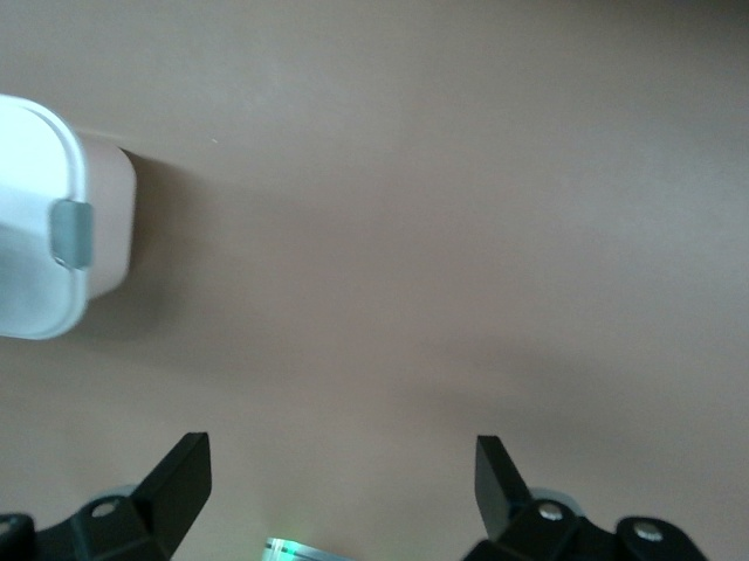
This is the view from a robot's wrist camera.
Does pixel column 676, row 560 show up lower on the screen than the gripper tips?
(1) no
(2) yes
2
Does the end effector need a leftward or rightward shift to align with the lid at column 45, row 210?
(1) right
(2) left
2
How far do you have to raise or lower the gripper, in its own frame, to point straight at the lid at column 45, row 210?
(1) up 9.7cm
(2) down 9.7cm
1
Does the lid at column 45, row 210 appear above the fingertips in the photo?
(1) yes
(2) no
1
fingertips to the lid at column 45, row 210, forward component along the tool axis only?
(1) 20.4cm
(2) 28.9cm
2
